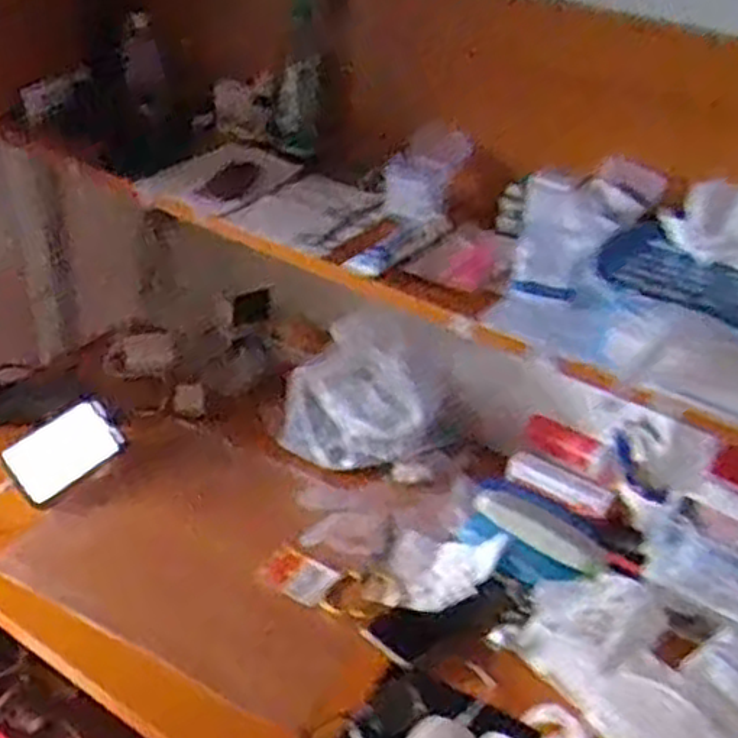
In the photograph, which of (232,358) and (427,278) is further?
(232,358)

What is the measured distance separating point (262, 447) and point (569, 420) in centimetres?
39.3

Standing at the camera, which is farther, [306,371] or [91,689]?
[306,371]

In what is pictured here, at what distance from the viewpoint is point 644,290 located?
819mm

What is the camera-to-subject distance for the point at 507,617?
3.317 ft

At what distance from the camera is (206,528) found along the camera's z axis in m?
1.160

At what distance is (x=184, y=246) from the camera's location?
145.9cm

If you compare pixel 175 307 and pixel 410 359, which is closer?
pixel 410 359

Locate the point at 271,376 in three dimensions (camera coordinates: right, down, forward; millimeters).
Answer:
(-132, 11, 1283)

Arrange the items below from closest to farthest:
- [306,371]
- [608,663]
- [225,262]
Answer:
[608,663] < [306,371] < [225,262]

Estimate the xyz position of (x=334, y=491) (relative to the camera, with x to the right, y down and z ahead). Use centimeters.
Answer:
(-4.2, 15.3, 118.0)

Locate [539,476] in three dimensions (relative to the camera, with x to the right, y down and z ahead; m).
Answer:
(0.206, 0.131, 1.149)

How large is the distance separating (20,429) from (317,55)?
0.624m

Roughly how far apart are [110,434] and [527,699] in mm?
608

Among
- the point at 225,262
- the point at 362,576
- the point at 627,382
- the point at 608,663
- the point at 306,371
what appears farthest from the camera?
the point at 225,262

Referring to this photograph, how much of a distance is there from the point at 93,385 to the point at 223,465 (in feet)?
0.750

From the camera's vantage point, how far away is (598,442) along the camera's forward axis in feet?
3.735

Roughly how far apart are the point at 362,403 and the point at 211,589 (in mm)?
287

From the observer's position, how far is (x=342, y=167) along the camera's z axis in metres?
1.267

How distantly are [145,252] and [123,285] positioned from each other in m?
0.074

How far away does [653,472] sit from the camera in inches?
42.97

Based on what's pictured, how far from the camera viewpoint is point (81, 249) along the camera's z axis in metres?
1.516

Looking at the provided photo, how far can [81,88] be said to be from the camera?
1202 mm
